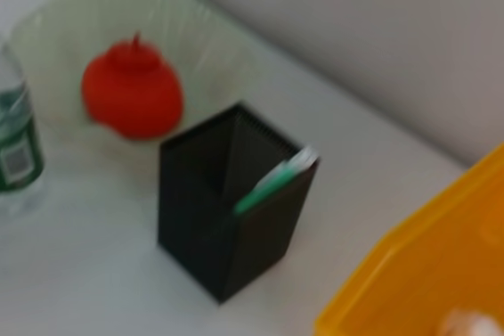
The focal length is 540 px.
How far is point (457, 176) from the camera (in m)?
0.506
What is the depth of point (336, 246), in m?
0.432
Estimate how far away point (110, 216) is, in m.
0.426
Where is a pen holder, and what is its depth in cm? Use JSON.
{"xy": [214, 163], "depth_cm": 38.0}
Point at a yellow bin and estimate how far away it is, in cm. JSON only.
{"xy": [439, 263], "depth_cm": 42.7}
